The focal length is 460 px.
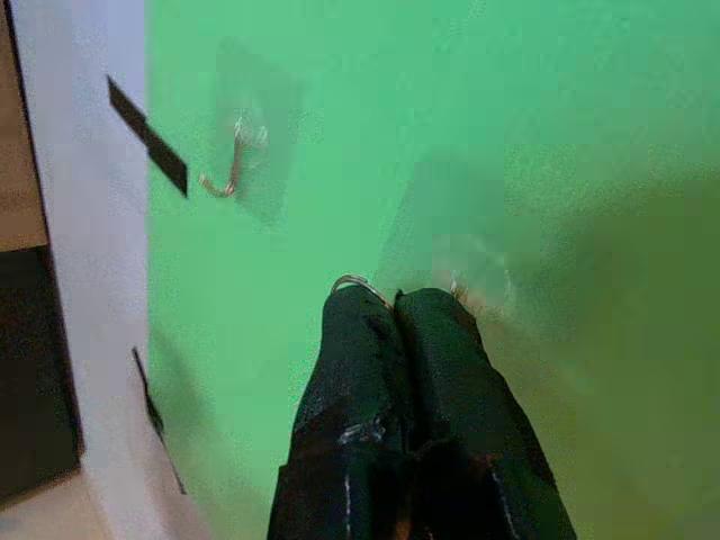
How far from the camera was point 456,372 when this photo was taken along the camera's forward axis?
0.223ft

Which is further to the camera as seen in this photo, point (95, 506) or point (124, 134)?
point (95, 506)

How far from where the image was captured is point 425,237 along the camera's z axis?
0.128m

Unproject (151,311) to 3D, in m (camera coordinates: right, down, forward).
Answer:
(-0.155, 0.033, 0.332)

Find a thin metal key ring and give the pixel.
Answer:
[354,281]

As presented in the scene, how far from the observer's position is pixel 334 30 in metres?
0.135

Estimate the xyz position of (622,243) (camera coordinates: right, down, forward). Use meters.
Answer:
(0.055, -0.005, 0.093)

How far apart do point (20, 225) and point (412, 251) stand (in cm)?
60.2

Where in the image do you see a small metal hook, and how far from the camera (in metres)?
(236, 161), 0.188 metres

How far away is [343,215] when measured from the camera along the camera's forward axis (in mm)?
151

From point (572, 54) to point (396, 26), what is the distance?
0.159 feet

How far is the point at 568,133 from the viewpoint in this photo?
0.096 meters

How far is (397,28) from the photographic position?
12.0cm

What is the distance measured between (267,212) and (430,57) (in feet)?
0.309

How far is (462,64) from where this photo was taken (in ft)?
0.358

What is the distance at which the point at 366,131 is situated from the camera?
13.6 cm

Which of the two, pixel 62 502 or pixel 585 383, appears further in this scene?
pixel 62 502

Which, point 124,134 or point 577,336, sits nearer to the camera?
point 577,336

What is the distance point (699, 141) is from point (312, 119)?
0.357 feet
